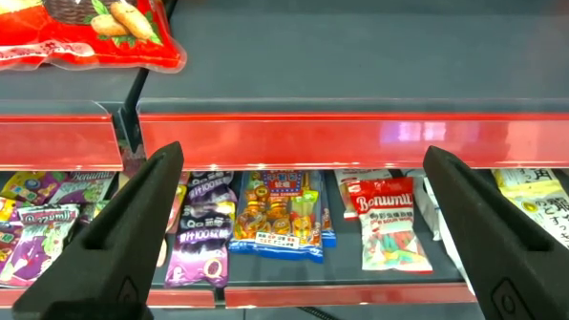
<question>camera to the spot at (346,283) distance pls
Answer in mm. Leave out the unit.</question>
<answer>510</answer>
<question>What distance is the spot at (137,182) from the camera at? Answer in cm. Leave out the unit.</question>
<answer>9.7</answer>
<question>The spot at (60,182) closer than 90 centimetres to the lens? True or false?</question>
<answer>true</answer>
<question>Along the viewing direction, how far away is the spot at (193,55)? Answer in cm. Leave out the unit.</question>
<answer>23.4</answer>
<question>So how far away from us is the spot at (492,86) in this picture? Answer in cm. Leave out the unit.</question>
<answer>21.8</answer>
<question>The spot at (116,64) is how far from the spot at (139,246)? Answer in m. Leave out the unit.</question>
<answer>0.184</answer>
